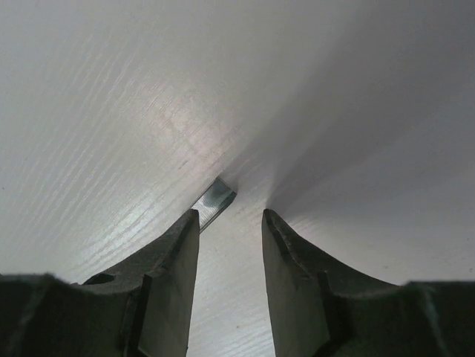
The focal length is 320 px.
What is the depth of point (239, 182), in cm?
14.7
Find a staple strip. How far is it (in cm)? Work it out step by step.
Position in the image: (214, 201)
Endpoints: (201, 195), (220, 213)
Size in the image = sqrt((220 - 201)**2 + (213 - 195)**2) = 26 px
Real size ~ 1.3 cm
Depth = focal length * real size / size in the image = 320 * 1.3 / 26 = 16.0 cm
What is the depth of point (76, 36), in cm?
13.7
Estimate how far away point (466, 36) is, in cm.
10.0
